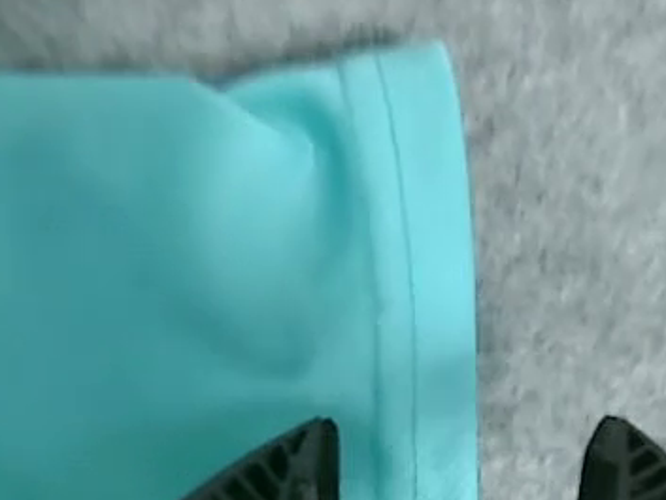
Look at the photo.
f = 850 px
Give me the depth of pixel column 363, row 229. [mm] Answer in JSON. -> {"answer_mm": 152}
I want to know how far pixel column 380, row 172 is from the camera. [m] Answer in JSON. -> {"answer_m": 0.156}
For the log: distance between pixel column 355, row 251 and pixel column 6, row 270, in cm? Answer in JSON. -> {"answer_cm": 6.2}
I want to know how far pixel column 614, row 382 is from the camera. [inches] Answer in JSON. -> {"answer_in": 6.3}
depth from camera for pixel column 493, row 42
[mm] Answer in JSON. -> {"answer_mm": 172}
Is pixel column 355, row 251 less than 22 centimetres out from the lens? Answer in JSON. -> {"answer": true}
